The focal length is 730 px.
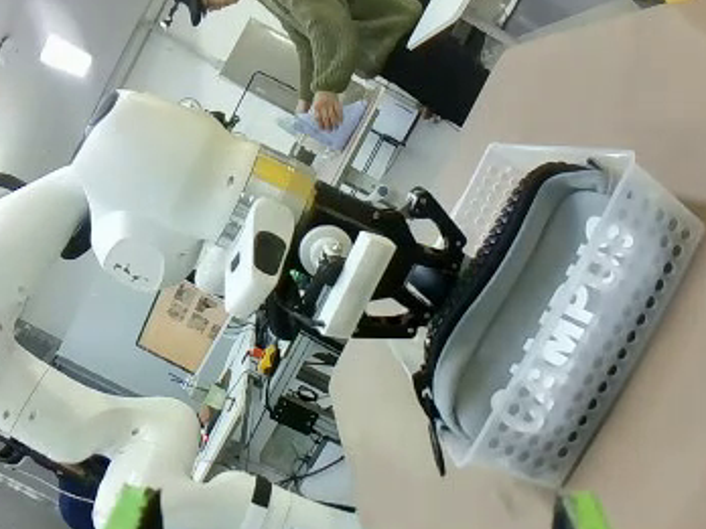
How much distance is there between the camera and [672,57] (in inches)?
22.11

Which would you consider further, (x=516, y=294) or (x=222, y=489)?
(x=222, y=489)

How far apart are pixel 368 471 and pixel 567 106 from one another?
44.6 centimetres

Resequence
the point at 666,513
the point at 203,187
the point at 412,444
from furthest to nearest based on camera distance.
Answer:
the point at 412,444
the point at 203,187
the point at 666,513

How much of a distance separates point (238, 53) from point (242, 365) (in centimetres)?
319.0

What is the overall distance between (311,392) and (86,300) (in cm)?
310.2

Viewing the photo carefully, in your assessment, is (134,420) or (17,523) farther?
(17,523)

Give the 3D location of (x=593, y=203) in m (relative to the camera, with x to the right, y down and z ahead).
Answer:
(0.154, -0.039, 0.454)

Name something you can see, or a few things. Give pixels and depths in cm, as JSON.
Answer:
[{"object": "basket", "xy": [636, 286], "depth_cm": 42.3}, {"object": "pouch", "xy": [565, 309], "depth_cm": 43.8}]

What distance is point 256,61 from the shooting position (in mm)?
5151

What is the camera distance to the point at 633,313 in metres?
0.426

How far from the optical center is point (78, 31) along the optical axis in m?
3.994

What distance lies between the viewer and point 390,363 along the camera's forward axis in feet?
2.952

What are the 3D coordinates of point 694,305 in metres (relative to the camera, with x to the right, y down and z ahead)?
(0.203, 0.023, 0.404)

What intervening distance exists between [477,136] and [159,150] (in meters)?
0.601

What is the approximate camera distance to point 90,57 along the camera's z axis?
4.403m

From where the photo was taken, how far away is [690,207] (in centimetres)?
45.1

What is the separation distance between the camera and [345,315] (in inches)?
19.68
